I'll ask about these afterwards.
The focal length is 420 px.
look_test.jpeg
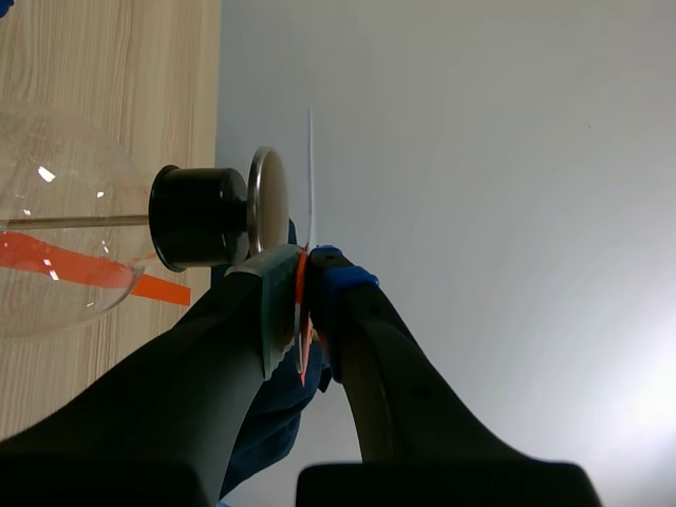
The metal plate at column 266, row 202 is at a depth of 14.2 centimetres.
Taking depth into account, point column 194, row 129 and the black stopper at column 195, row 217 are 39.2 centimetres apart.
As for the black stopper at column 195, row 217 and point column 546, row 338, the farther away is point column 546, row 338.
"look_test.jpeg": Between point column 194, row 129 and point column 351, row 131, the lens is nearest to point column 194, row 129.
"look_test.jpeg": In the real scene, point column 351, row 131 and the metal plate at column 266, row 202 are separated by 87.0 centimetres, point to point.
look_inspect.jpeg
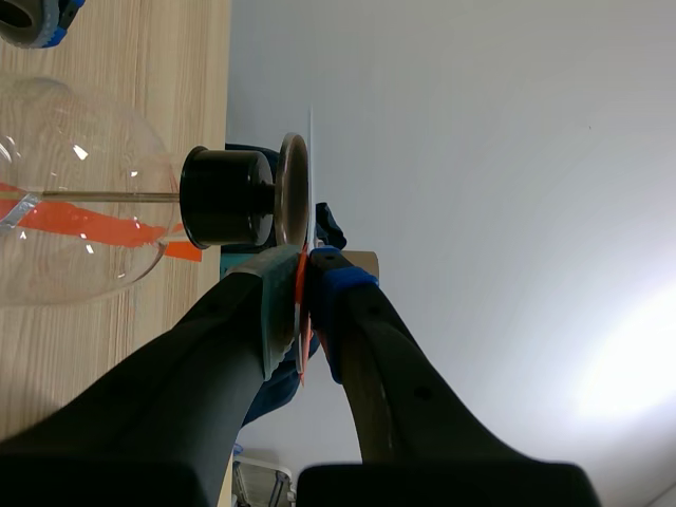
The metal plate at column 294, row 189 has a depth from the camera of 14.5 centimetres.
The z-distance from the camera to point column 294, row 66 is 92.3 centimetres.
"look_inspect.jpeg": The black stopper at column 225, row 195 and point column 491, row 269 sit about 116.3 centimetres from each other.
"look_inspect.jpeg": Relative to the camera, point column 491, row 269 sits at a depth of 120.4 centimetres.
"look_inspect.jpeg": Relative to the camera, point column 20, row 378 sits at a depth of 21.4 centimetres.
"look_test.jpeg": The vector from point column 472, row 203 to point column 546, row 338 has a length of 51.6 centimetres.
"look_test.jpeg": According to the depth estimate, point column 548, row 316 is 119.5 centimetres from the camera.
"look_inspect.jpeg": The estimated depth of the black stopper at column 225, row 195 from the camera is 14.3 centimetres.
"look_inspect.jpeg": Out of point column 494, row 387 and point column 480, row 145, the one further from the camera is point column 494, row 387.
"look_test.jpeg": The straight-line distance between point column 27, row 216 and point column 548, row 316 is 125.4 centimetres.
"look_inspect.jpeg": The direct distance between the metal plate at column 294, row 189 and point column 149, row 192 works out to 5.6 centimetres.
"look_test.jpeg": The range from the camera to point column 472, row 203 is 104.2 centimetres.
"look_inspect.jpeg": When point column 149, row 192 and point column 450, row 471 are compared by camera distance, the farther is point column 149, row 192.
